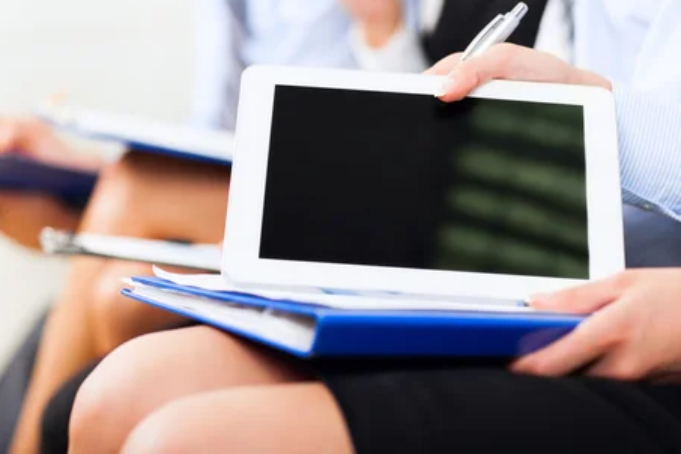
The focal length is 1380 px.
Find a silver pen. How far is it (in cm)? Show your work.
Position in the image: (495, 32)
Edge pixels: (459, 62), (526, 6)
Size in the image = sqrt((526 - 459)^2 + (62 - 6)^2) = 87 px
Actual size: about 4.9 cm
Depth = focal length * actual size / size in the image = 1380 * 4.9 / 87 = 77.7 cm
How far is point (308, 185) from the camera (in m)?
0.736
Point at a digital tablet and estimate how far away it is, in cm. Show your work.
Position in the image: (421, 187)
Edge pixels: (232, 178), (620, 193)
Size in the image = sqrt((620 - 232)^2 + (193 - 178)^2) = 388 px
Actual size: about 20.7 cm
Depth = focal length * actual size / size in the image = 1380 * 20.7 / 388 = 73.6 cm
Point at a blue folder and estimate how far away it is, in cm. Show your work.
Position in the image: (358, 326)
Edge pixels: (124, 290), (575, 326)
Size in the image = sqrt((575 - 124)^2 + (326 - 290)^2) = 452 px
Actual size: about 21.2 cm
Depth = focal length * actual size / size in the image = 1380 * 21.2 / 452 = 64.7 cm
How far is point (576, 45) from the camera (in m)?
0.964
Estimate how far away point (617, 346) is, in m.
0.670
